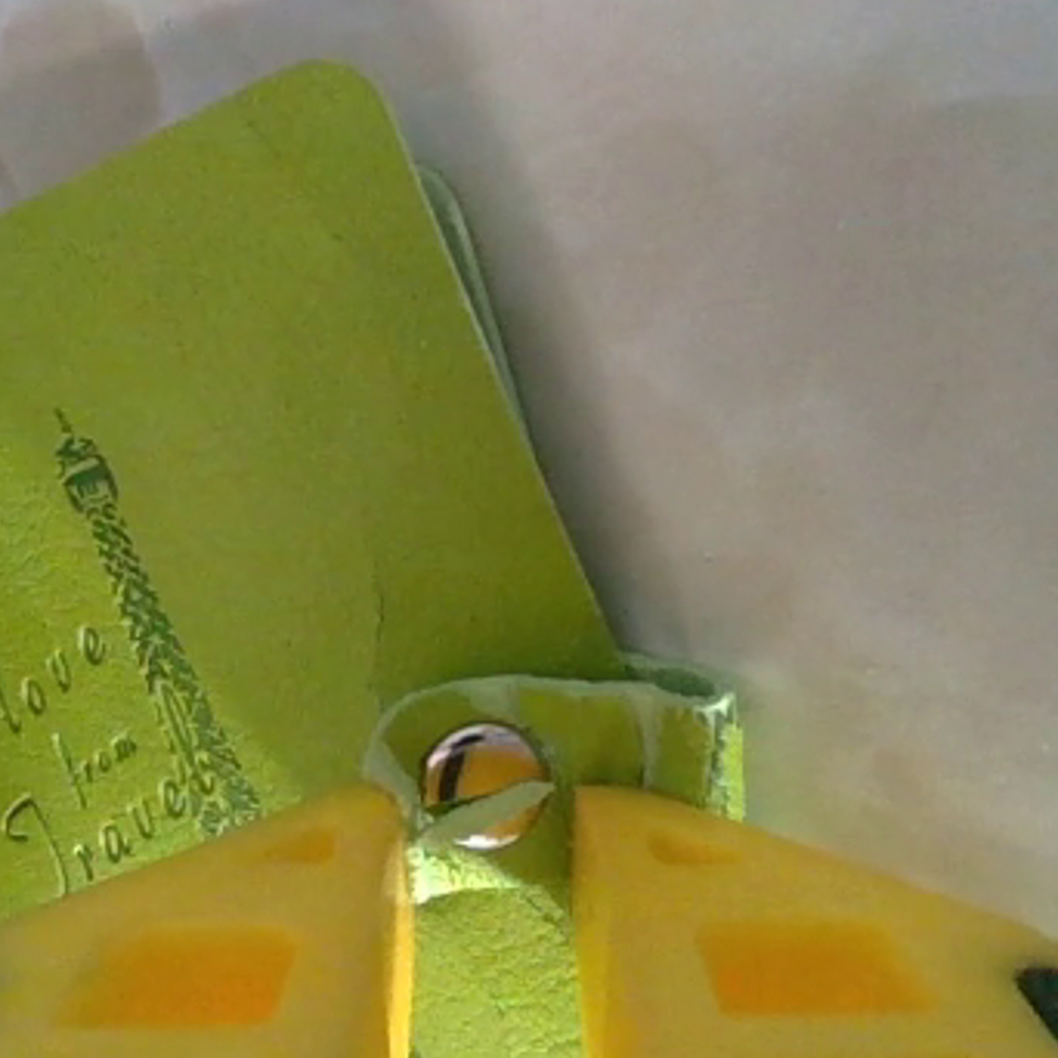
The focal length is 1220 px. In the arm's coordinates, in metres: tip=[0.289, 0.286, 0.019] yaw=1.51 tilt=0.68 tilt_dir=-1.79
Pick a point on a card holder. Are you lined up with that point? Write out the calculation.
Card holder: pixel (156, 468)
Going straight down, the gripper lands at: (503, 847)
Gap right in the image ≈ -0.028 m
Gap up in the image ≈ 0.026 m
Image right, in the arm's axes = (cos(yaw), sin(yaw)) = (cos(1.51), sin(1.51)) = (0.061, 0.998)
Image up, in the arm's axes = (-sin(yaw), cos(yaw)) = (-0.998, 0.061)
Move = gap right × image right + gap up × image up = -0.028 × (0.061, 0.998) + 0.026 × (-0.998, 0.061) = (-0.028, -0.026) m
Target = tip + move = (0.289, 0.286) + (-0.028, -0.026) = (0.261, 0.260) m
Distance to move = √((-0.028)² + (-0.026)²) = 0.038 m
Lined up (within 0.02 m)? 0.038 ≥ 0.02, so no
